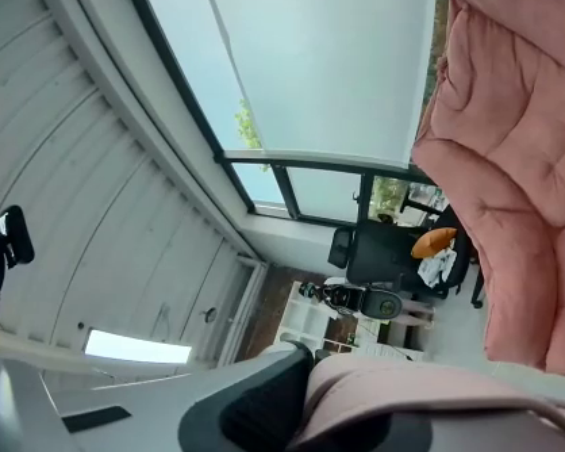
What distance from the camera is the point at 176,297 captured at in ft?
7.720

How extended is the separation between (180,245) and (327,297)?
1.852m

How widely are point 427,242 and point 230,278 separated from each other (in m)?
3.050

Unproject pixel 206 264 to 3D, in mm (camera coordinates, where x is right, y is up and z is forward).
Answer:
(-1075, -518, 2817)

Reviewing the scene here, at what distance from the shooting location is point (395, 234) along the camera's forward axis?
4.757 ft

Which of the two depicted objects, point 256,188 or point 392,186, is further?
point 256,188

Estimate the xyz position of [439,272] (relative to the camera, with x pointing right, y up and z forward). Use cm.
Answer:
(88.7, -24.7, 94.3)

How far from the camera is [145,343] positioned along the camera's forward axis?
159.0 centimetres

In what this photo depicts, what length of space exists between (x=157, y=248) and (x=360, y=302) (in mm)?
2337

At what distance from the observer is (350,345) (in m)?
2.593

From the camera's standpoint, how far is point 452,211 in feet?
3.257

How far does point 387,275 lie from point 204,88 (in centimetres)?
214.9

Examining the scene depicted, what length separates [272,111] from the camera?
5.336ft

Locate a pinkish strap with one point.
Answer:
(442, 395)

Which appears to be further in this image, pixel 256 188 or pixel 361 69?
pixel 256 188

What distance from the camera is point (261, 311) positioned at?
331.7 centimetres

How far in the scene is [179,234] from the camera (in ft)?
7.709

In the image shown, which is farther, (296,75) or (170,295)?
(170,295)
